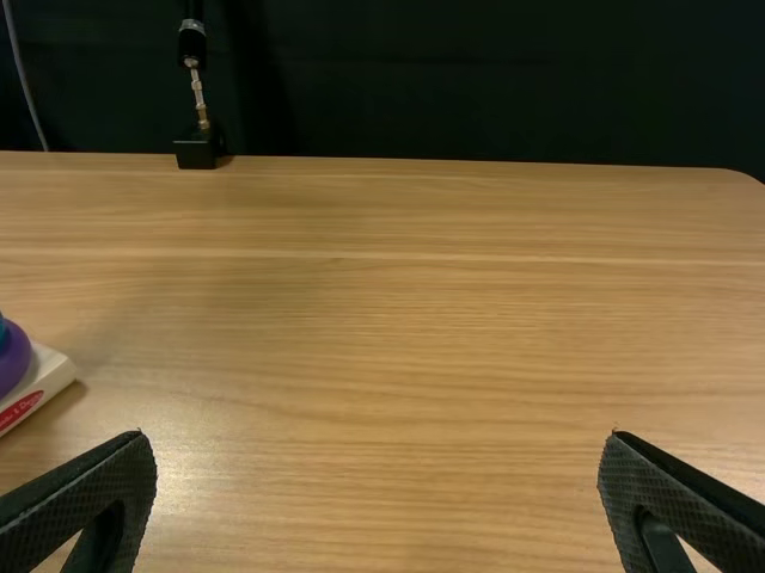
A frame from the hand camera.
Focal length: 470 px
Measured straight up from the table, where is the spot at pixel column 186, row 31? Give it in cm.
14.3
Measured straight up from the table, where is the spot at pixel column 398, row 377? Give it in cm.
0.0
